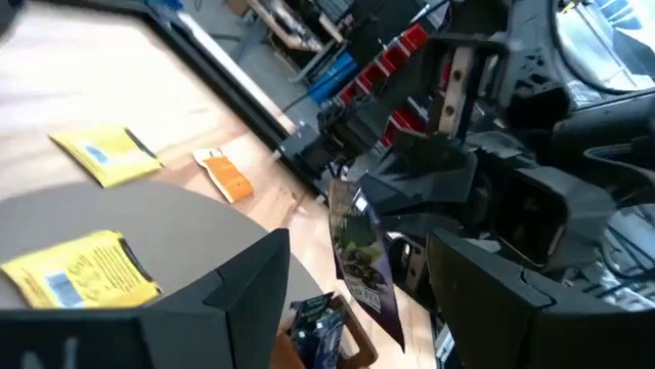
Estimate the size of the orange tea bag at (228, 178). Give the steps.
Actual size ≈ 8.4 cm
Edges: (204, 148), (243, 197)
Size in pixels = √((243 − 204)² + (197 − 148)²) = 63 px
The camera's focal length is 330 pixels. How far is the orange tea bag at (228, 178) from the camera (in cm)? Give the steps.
Depth = focal length × actual size / size in pixels = 330 × 8.4 / 63 = 44.0 cm
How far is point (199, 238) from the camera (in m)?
0.333
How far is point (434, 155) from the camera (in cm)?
19.8
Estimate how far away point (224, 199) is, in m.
0.403
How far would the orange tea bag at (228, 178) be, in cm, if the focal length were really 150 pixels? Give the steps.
Depth = focal length × actual size / size in pixels = 150 × 8.4 / 63 = 20.0 cm
